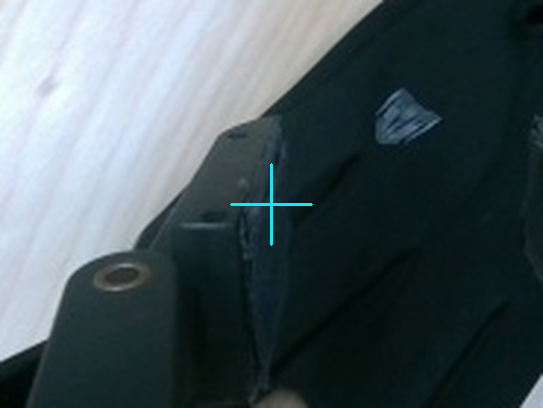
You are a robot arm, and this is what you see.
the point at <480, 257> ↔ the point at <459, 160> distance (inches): 1
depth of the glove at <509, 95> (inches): 6
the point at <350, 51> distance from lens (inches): 7
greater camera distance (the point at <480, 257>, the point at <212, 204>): point at <480, 257>
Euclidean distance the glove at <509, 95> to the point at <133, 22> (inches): 4
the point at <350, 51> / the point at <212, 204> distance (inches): 4
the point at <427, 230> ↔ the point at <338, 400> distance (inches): 2
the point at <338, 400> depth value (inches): 6
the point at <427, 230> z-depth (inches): 7
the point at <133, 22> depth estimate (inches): 8
